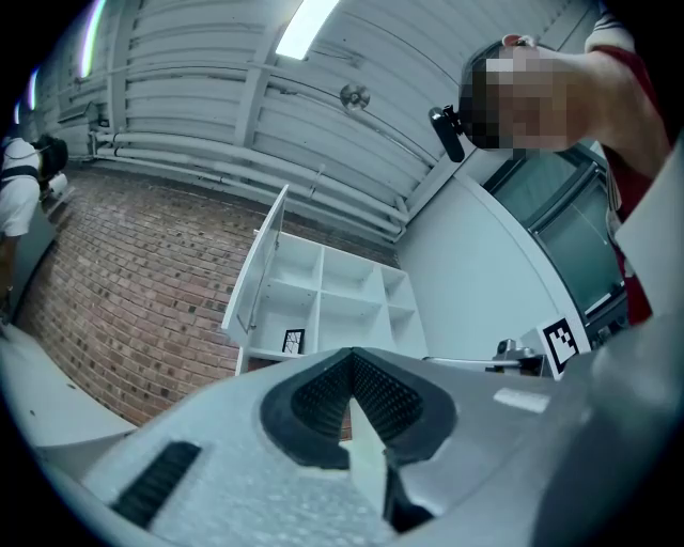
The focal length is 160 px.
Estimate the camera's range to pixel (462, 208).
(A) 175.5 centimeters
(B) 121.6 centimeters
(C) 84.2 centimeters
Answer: B
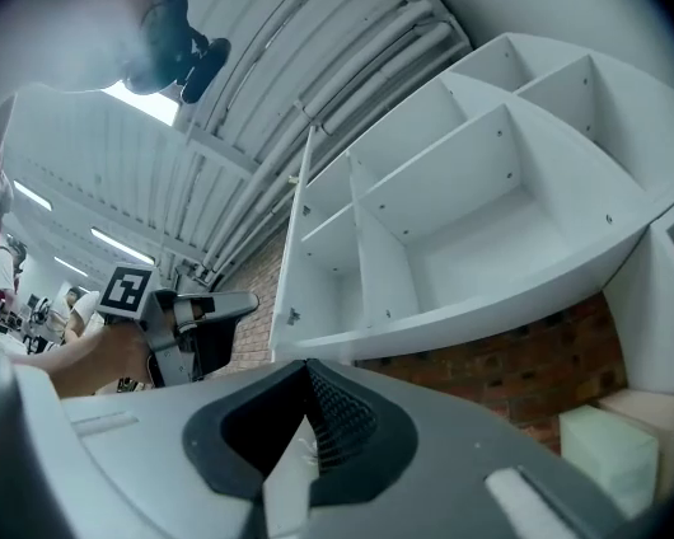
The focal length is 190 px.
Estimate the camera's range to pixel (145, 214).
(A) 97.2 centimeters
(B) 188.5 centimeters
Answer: B
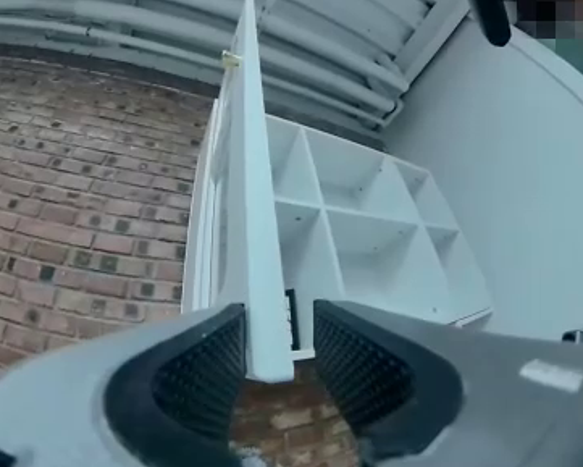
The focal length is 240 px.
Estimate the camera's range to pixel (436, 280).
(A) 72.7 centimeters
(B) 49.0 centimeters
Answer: A
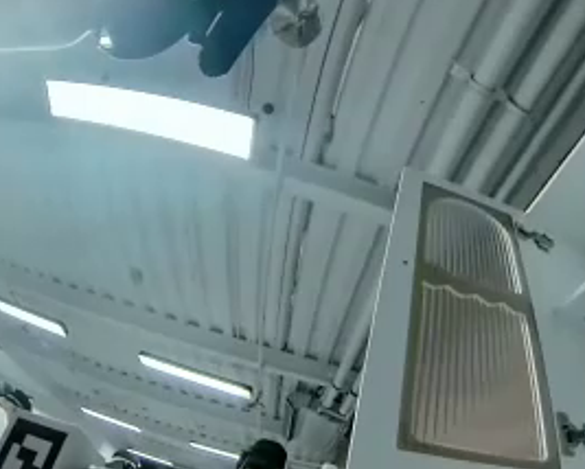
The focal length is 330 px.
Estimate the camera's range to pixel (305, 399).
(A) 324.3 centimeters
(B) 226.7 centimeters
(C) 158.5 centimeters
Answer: A
